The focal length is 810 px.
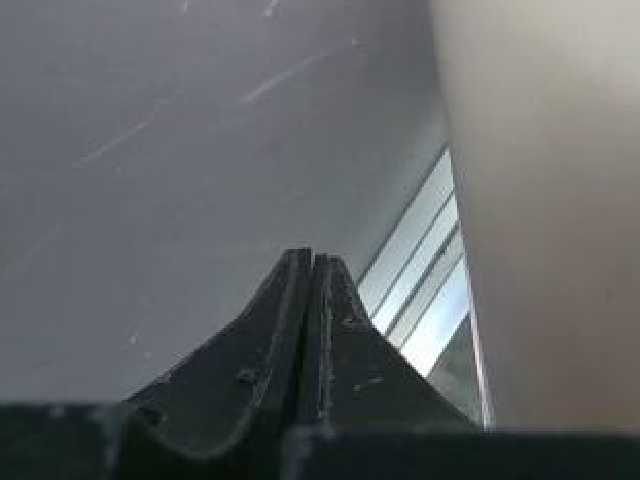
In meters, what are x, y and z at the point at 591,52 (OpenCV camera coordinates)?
(0.039, -0.027, 0.114)

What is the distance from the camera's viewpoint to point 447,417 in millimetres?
79

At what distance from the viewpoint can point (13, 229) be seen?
0.15 m

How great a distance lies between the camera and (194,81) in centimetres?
17.0

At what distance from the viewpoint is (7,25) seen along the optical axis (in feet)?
0.40

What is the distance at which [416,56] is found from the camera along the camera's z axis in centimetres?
27.8

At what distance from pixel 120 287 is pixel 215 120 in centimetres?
4.7

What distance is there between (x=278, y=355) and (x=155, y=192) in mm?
96

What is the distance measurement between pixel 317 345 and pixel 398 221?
287 mm

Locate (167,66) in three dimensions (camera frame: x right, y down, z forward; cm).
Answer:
(-3.0, -3.5, 16.0)

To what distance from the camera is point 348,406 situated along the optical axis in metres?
0.08

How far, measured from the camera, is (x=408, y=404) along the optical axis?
8.2 centimetres

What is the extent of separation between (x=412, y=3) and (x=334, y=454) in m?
0.22

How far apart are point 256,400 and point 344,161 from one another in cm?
20.1

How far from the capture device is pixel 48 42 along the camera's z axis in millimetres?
129

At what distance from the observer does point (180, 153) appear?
7.20 inches

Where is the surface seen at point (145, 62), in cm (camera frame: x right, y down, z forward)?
(-3.3, -3.4, 15.3)

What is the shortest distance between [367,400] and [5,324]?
10.8 centimetres
